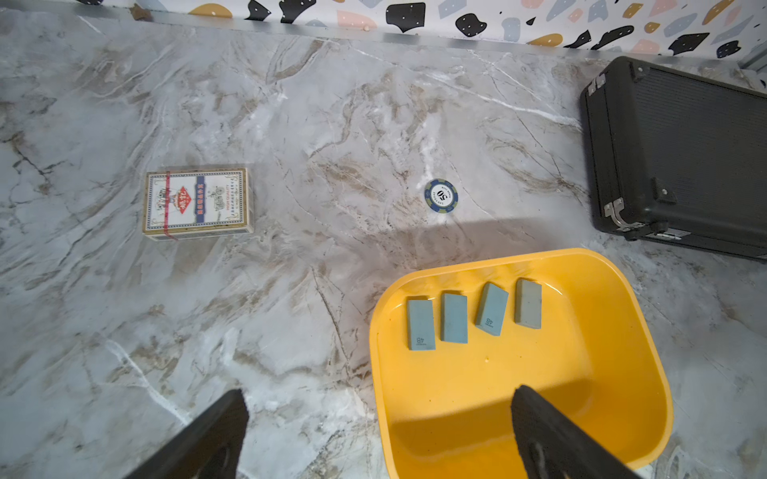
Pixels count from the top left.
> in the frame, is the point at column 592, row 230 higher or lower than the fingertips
The point at column 592, row 230 is higher in the frame.
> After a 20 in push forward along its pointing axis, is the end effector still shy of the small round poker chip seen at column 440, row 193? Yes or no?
no
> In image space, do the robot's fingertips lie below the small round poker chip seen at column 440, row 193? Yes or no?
Yes.
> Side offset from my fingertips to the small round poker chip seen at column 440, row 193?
7.1 cm to the right to line up with the small round poker chip seen at column 440, row 193.
